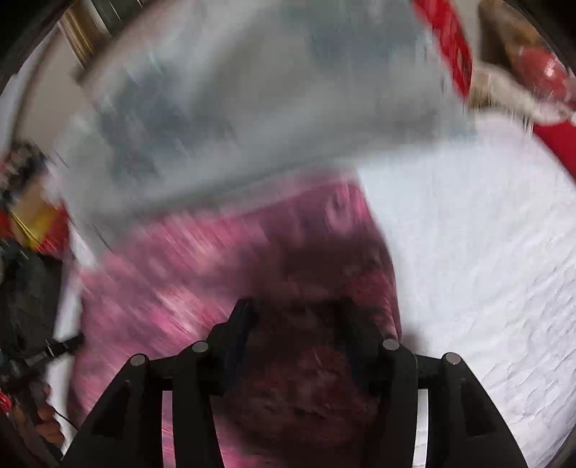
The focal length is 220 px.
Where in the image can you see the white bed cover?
(486, 270)

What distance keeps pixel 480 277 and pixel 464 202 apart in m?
0.06

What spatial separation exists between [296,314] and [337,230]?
60mm

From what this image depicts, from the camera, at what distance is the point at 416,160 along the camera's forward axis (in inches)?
6.68

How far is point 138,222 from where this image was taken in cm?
25.3

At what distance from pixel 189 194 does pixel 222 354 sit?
0.632 feet

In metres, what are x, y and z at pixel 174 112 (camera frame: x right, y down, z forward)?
(-0.116, -0.132, 0.167)

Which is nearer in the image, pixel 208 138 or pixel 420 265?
pixel 420 265

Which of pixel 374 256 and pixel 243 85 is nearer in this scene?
pixel 374 256

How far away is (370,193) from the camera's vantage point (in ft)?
0.56

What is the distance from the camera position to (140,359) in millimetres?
64

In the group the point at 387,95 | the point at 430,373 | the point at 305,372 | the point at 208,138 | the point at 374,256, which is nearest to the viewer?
the point at 430,373

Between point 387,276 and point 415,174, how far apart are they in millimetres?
102

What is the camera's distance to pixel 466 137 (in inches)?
6.19

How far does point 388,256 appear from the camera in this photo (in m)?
0.13

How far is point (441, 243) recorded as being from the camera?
0.398 feet

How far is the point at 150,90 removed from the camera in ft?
0.50

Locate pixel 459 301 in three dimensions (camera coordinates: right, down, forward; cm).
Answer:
(9.6, 3.1, 9.8)
